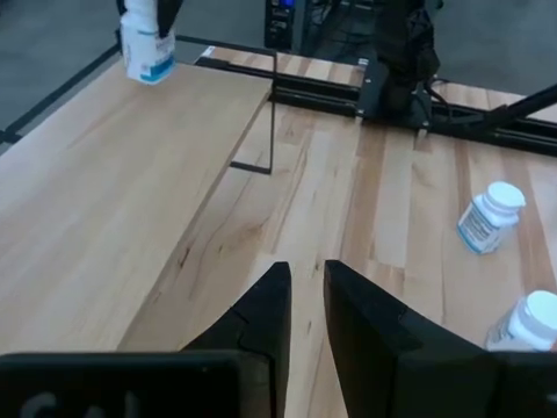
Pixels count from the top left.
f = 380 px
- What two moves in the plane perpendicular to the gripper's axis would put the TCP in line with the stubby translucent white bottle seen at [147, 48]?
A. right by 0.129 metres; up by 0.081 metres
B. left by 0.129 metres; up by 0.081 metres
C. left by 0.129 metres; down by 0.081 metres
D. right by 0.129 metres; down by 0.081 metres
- B. left by 0.129 metres; up by 0.081 metres
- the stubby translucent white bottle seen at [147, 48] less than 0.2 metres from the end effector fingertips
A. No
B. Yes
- A. No
